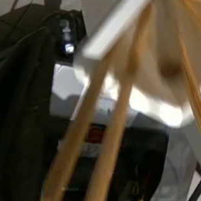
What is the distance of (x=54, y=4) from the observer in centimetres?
82.9

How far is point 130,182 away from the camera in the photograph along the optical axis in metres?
0.88

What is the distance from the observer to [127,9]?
0.583ft

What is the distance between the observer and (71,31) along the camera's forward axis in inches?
24.55

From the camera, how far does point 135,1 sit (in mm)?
176

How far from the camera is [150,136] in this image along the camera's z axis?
72.9 centimetres

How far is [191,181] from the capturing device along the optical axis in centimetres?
83.7

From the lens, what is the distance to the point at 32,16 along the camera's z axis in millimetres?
839
